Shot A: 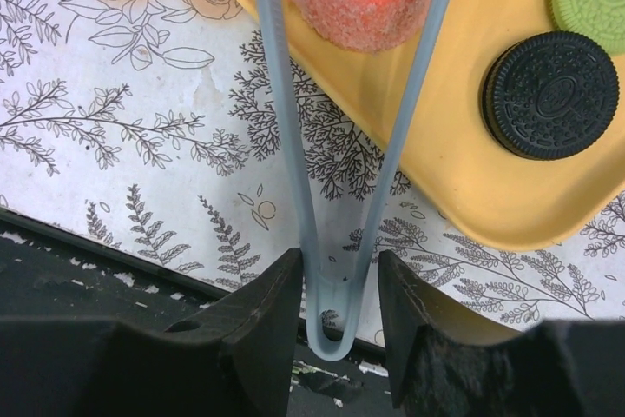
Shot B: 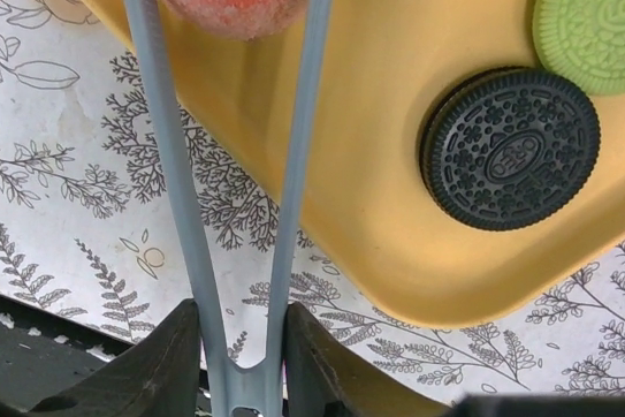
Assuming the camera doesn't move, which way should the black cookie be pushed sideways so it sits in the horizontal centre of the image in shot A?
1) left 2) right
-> 1) left
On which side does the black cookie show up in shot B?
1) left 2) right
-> 2) right
